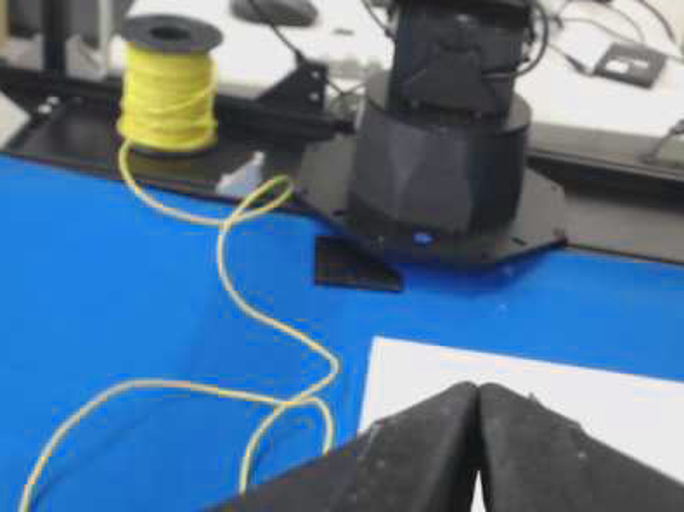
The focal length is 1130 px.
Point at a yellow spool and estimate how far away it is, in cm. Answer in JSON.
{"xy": [172, 85], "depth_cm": 76.3}
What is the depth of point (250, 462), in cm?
51.4
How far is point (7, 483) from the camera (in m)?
0.478
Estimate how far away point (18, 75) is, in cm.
86.9
